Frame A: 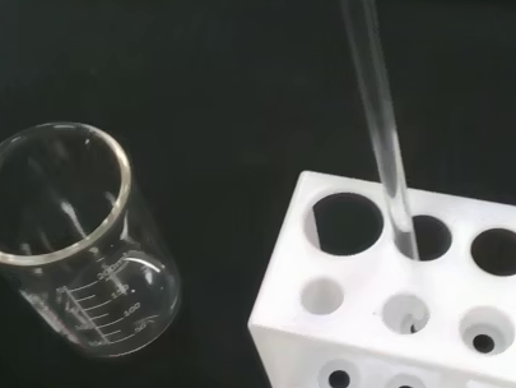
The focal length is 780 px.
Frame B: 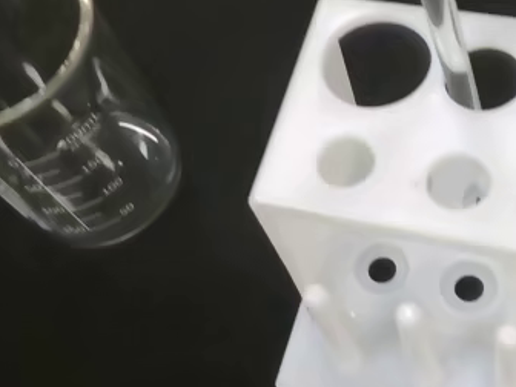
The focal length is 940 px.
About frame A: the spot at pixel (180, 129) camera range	45cm
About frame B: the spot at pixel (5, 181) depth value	31cm
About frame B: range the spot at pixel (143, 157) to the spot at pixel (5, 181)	5cm
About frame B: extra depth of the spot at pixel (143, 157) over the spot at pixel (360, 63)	6cm
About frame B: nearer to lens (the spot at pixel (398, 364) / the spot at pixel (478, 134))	the spot at pixel (478, 134)
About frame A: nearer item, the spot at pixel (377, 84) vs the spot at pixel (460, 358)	the spot at pixel (377, 84)
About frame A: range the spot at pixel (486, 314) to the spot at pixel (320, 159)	17cm
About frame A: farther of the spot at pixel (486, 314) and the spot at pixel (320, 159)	the spot at pixel (320, 159)
